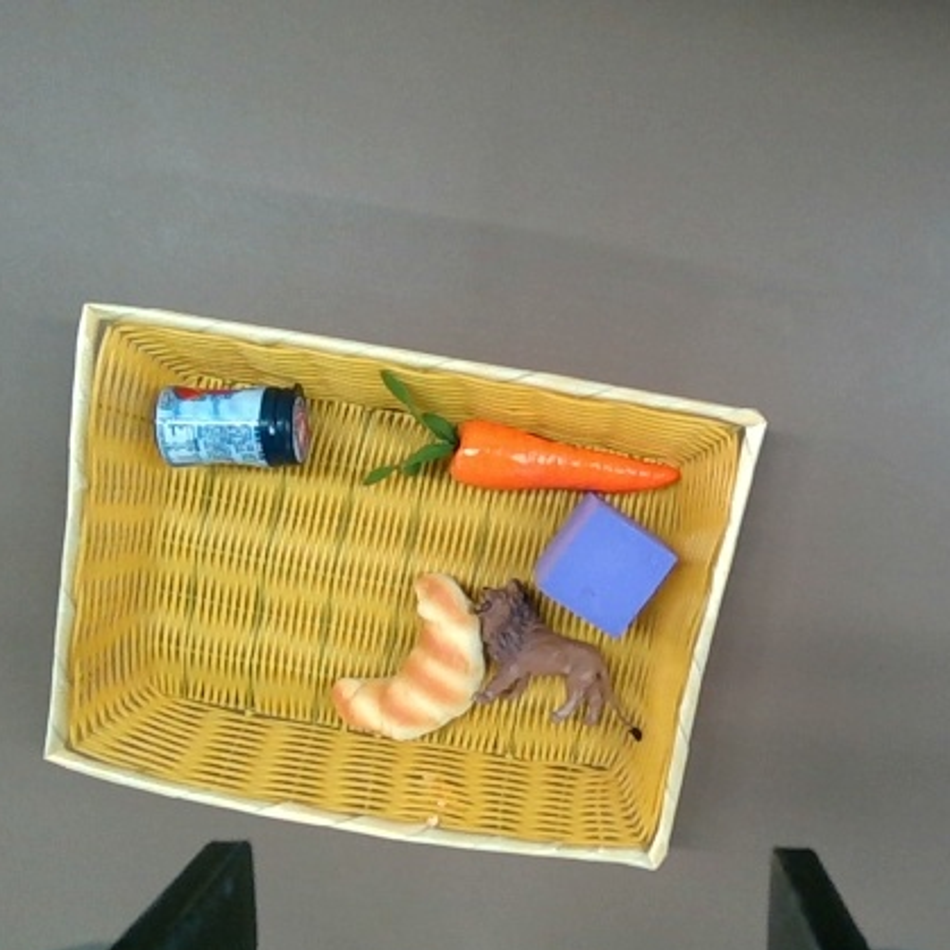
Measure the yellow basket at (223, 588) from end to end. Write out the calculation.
Physical size ≈ 38.2 cm
Opposite edges: (67, 538), (708, 646)
Size in pixels = √((708 − 67)² + (646 − 538)²) = 650 px
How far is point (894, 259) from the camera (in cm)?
55.4
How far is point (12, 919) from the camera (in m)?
0.61
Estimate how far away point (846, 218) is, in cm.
54.9
